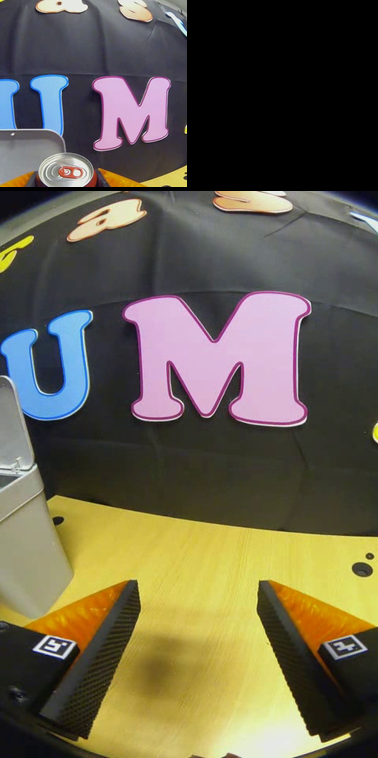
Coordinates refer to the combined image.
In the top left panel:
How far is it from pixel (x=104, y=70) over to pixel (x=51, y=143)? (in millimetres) Around 351 millimeters.
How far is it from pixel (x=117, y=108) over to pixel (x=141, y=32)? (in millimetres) Around 430 millimeters.
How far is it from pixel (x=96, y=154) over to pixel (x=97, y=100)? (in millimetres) Around 234 millimeters.
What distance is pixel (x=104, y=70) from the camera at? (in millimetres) Around 485 millimeters.
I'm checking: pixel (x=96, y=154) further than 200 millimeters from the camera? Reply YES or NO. YES.
